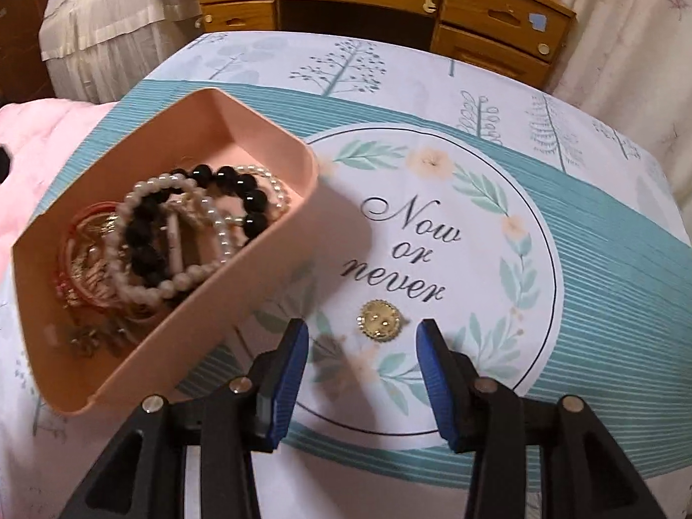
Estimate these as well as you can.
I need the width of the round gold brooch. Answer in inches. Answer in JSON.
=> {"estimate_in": 0.9}
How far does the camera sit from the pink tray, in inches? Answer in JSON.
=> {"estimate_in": 6.3}
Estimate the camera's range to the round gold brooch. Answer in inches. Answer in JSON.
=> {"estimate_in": 5.5}
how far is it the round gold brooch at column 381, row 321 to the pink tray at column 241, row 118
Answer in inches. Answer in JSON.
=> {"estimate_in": 5.5}
